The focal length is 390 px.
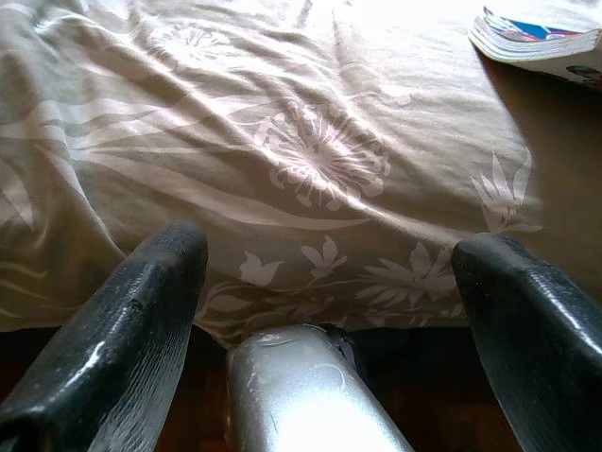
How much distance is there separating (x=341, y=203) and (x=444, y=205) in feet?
0.228

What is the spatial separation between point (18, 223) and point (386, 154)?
0.222 metres

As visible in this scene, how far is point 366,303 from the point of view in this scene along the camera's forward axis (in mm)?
296

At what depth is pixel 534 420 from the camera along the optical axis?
67 millimetres

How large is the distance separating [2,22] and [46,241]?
0.139 metres

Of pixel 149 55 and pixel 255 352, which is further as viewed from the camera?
pixel 149 55

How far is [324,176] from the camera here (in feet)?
0.772

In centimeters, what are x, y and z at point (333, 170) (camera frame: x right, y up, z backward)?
(2.0, 3.5, -23.7)

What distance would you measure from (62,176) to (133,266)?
17.7 centimetres

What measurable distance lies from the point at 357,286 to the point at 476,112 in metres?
0.151

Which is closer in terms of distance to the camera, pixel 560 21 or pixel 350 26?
pixel 350 26

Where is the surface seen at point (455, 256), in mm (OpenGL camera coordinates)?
(41, -8, -100)

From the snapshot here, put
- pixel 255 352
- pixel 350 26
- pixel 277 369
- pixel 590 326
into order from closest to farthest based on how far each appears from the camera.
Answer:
pixel 590 326 < pixel 277 369 < pixel 255 352 < pixel 350 26

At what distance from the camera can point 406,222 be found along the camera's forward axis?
0.243m

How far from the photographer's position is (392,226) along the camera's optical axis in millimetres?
241

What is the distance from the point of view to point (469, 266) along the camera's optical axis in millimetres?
90

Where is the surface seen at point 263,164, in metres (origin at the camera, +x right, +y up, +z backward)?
(-0.023, 0.037, -0.228)

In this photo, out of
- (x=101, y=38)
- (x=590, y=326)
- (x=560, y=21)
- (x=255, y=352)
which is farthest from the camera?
(x=560, y=21)

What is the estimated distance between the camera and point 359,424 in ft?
0.514

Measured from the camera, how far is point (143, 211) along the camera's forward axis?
22.2 centimetres

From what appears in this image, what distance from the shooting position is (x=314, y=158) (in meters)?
0.237

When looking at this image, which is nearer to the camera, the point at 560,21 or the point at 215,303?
the point at 215,303
